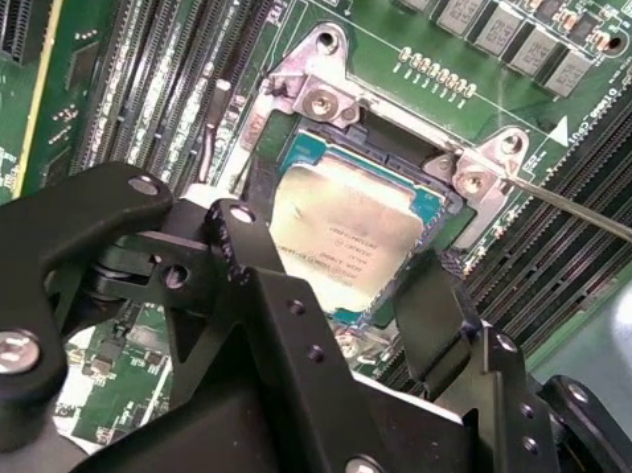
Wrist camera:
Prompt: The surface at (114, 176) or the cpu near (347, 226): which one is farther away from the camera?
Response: the cpu near (347, 226)

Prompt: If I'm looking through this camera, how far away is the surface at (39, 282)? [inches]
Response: 2.7 in

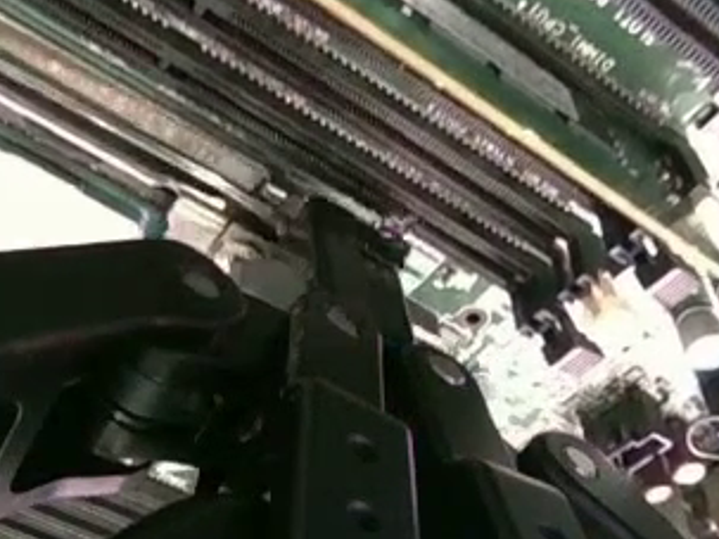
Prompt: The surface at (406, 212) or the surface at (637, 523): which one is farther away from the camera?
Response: the surface at (406, 212)

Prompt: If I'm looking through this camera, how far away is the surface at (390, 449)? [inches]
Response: 3.7 in

